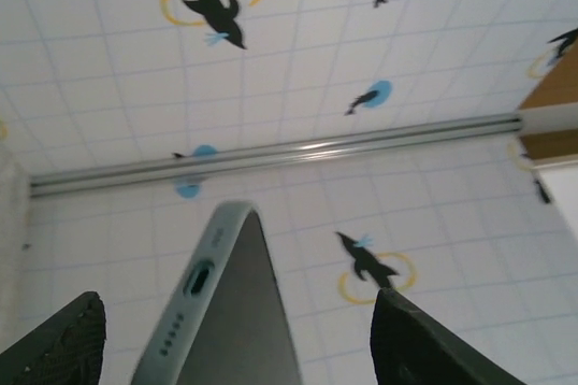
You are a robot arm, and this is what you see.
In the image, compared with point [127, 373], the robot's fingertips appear higher.
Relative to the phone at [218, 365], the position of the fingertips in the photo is higher.
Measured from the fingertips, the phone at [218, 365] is 2.5 cm away.
